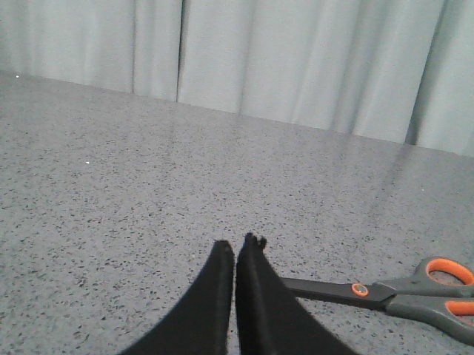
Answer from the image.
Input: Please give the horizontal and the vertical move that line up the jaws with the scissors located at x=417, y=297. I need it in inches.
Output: 4.8 inches right / 3.9 inches down.
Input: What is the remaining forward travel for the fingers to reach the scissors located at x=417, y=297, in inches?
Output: 3.9 inches.
